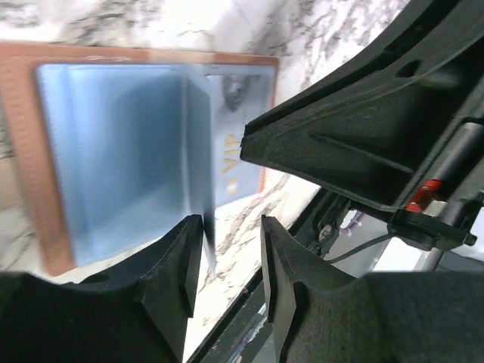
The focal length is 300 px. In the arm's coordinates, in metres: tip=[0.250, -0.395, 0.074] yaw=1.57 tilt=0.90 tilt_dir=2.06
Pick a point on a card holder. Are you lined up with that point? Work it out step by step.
Card holder: pixel (128, 126)
Where the gripper would land if lowered vertically: (201, 206)
Error right in the picture ~ -0.023 m
Error up in the picture ~ 0.046 m
Picture right, in the arm's axes = (cos(yaw), sin(yaw)) = (cos(1.57), sin(1.57)) = (0.001, 1.000)
Picture up, in the arm's axes = (-sin(yaw), cos(yaw)) = (-1.000, 0.001)
Move = error right * picture right + error up * picture up = -0.023 * (0.001, 1.000) + 0.046 * (-1.000, 0.001) = (-0.046, -0.023) m
Target = tip + move = (0.250, -0.395) + (-0.046, -0.023) = (0.204, -0.418) m
Distance to move = sqrt((-0.046)**2 + (-0.023)**2) = 0.051 m
Lined up (within 0.02 m)? 0.051 >= 0.02, so no
